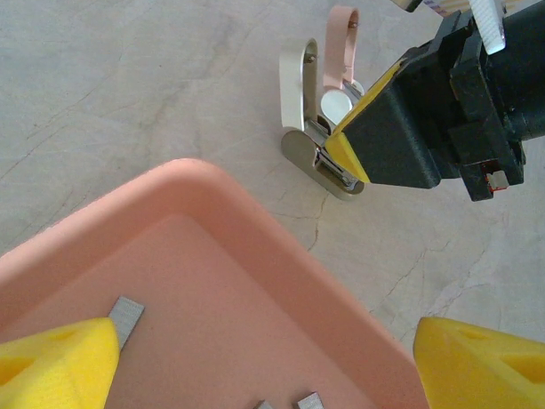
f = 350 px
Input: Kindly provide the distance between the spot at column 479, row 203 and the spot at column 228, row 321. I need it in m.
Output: Approximately 0.250 metres
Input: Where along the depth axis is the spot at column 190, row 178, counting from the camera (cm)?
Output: Approximately 16.2 centimetres
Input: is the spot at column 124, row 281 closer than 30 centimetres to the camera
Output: Yes
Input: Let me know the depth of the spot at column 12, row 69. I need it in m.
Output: Approximately 0.195 metres
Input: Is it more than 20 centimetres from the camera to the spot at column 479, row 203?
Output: Yes
